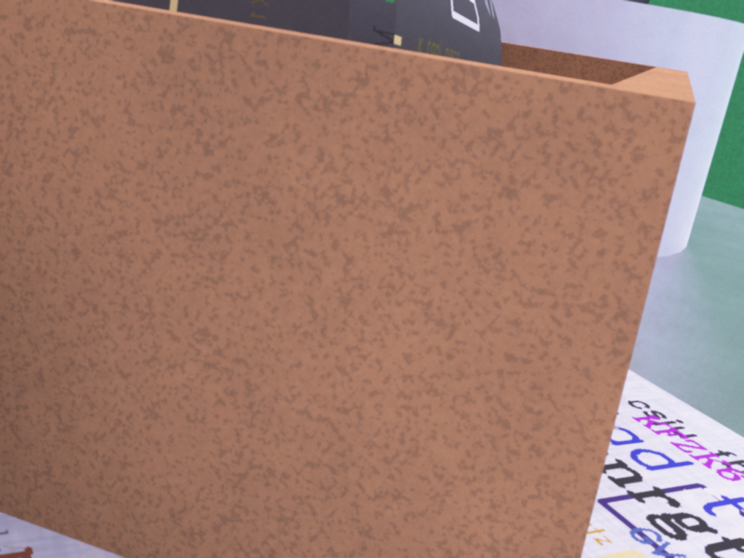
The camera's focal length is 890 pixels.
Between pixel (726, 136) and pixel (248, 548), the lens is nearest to pixel (248, 548).
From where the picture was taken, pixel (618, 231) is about 93 millimetres away.
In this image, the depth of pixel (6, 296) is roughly 122 millimetres.
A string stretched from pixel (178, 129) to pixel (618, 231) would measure 53 millimetres.
